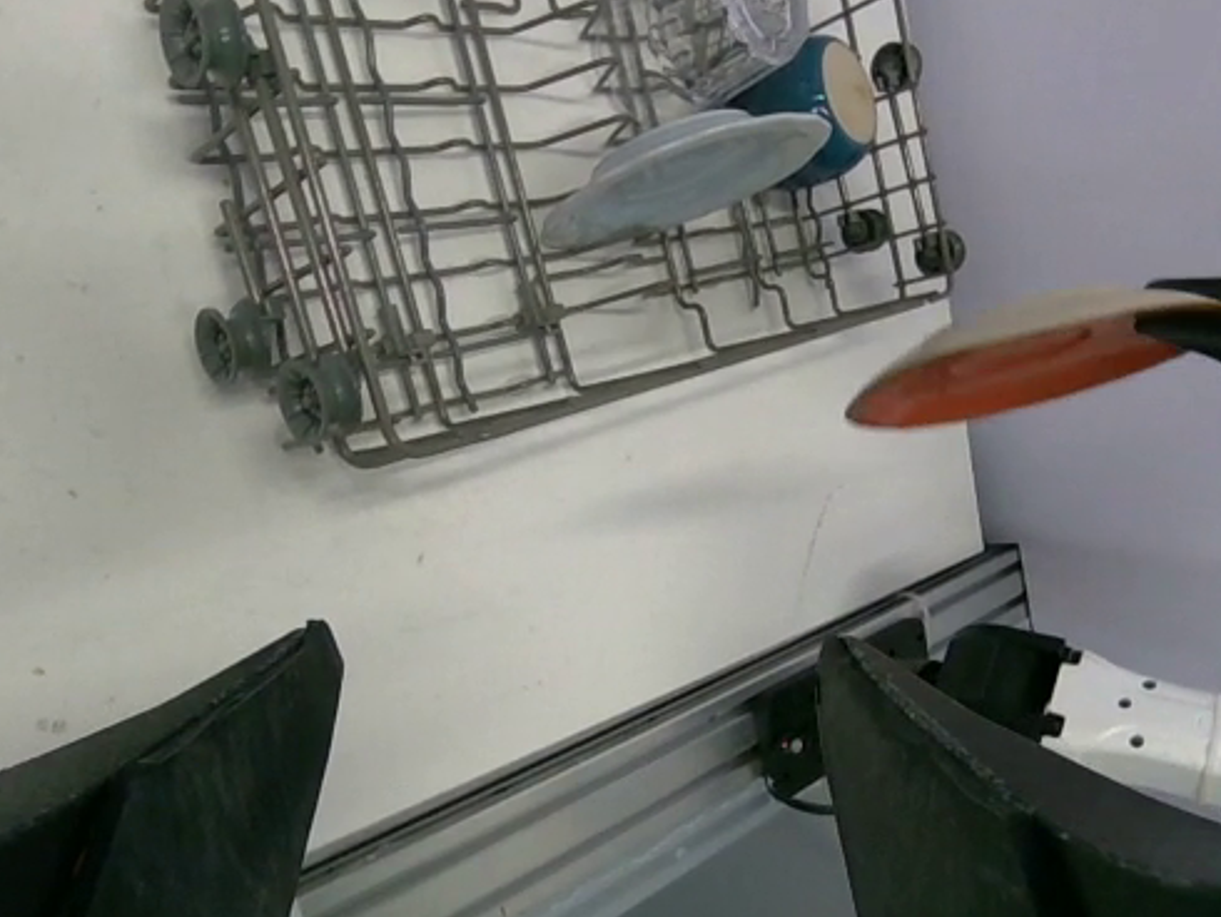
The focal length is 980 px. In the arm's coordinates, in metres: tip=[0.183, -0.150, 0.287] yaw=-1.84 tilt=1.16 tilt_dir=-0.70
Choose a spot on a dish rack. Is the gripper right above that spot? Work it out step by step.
Dish rack: pixel (409, 90)
Spot straight below the gripper: (66, 635)
Offset right in the picture ≈ 0.126 m
Offset up in the picture ≈ 0.255 m
Picture right, in the arm's axes = (cos(yaw), sin(yaw)) = (cos(-1.84), sin(-1.84)) = (-0.266, -0.964)
Picture up, in the arm's axes = (-sin(yaw), cos(yaw)) = (0.964, -0.266)
Move = offset right * picture right + offset up * picture up = 0.126 * (-0.266, -0.964) + 0.255 * (0.964, -0.266) = (0.212, -0.189) m
Goal = tip + move = (0.183, -0.150) + (0.212, -0.189) = (0.395, -0.339) m
Distance to move = sqrt(0.212^2 + (-0.189)^2) = 0.284 m
Lined up (within 0.02 m)? 0.284 >= 0.02, so no
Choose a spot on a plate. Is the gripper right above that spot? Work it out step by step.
Plate: pixel (686, 168)
Spot straight below the gripper: (66, 635)
Offset right in the picture ≈ 0.210 m
Offset up in the picture ≈ 0.210 m
Picture right, in the arm's axes = (cos(yaw), sin(yaw)) = (cos(-1.84), sin(-1.84)) = (-0.266, -0.964)
Picture up, in the arm's axes = (-sin(yaw), cos(yaw)) = (0.964, -0.266)
Move = offset right * picture right + offset up * picture up = 0.210 * (-0.266, -0.964) + 0.210 * (0.964, -0.266) = (0.147, -0.258) m
Goal = tip + move = (0.183, -0.150) + (0.147, -0.258) = (0.330, -0.408) m
Distance to move = sqrt(0.147^2 + (-0.258)^2) = 0.297 m
Lined up (within 0.02 m)? 0.297 >= 0.02, so no
